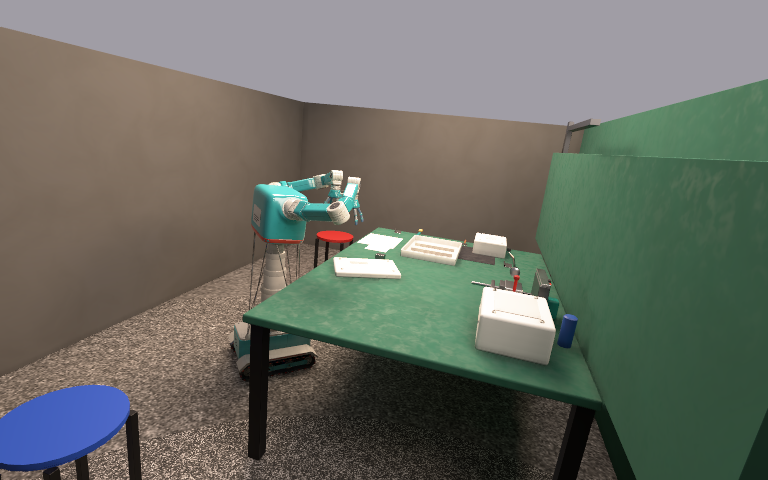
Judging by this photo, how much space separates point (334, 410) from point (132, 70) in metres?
2.586

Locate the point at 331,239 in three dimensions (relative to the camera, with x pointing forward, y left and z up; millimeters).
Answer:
(4010, 538, 5)

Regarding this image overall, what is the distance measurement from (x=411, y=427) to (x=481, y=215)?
3.005 metres

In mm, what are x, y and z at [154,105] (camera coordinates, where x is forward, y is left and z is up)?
(2863, 1679, 984)

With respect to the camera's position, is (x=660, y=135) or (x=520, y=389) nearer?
(x=520, y=389)

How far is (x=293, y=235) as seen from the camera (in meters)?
2.279

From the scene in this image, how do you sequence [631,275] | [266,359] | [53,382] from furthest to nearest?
[53,382]
[266,359]
[631,275]

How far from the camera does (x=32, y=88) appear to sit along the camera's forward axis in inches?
83.16

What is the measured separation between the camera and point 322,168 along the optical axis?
16.675 feet

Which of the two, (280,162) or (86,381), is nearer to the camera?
(86,381)

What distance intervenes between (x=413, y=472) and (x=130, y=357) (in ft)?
6.244

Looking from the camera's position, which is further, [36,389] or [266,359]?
[36,389]

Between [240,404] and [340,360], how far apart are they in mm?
732

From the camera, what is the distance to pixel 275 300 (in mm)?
1813

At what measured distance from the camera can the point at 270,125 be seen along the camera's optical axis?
14.225 feet

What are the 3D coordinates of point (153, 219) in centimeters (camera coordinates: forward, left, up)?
(302.5, 178.2, 15.8)

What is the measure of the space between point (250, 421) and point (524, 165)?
3.800 m

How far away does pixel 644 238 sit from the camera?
1.216m

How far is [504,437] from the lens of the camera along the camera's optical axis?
2.154m

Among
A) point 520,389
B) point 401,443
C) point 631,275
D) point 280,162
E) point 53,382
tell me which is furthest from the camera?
point 280,162

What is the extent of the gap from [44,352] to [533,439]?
116.22 inches

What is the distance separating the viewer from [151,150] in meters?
2.903

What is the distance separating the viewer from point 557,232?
2675 millimetres
